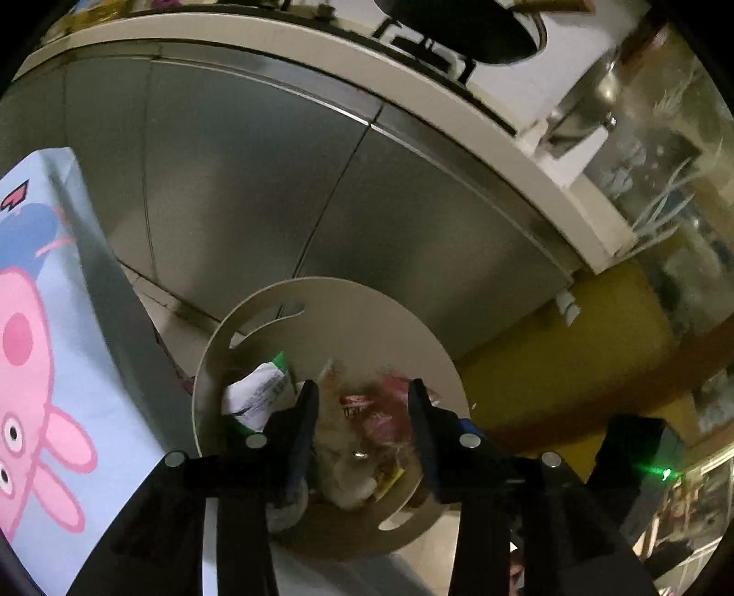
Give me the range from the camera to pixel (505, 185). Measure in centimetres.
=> 28.4 centimetres
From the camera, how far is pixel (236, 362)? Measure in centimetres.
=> 21.3 centimetres
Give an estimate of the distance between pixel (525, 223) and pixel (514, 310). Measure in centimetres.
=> 16.4 centimetres
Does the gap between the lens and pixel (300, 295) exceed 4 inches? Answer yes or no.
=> yes
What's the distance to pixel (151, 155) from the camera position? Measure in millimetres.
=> 337 millimetres
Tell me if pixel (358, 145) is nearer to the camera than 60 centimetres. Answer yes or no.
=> yes
